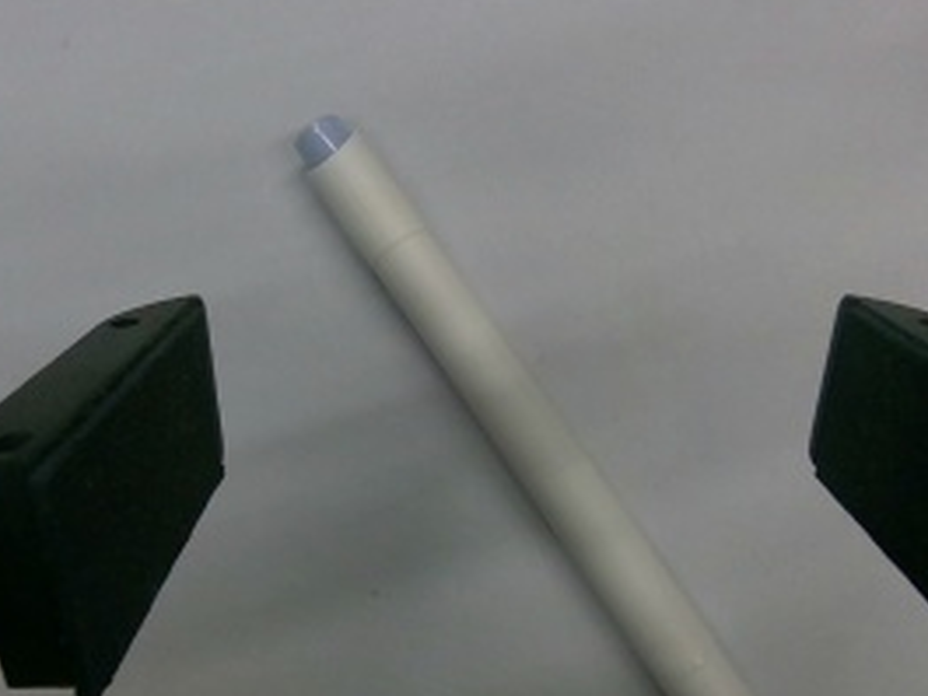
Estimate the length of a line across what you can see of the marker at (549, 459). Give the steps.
Actual size: about 1.2 cm
Edges: (520, 480), (574, 442)
Apparent size = sqrt((574 - 520)^2 + (480 - 442)^2) = 66 px
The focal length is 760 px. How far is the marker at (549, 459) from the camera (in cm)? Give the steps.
Depth = focal length * actual size / apparent size = 760 * 1.2 / 66 = 13.8 cm
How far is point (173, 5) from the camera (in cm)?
15.8
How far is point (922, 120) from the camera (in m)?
0.164
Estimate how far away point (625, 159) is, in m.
0.159
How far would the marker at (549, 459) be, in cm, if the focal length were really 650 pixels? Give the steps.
Depth = focal length * actual size / apparent size = 650 * 1.2 / 66 = 11.8 cm
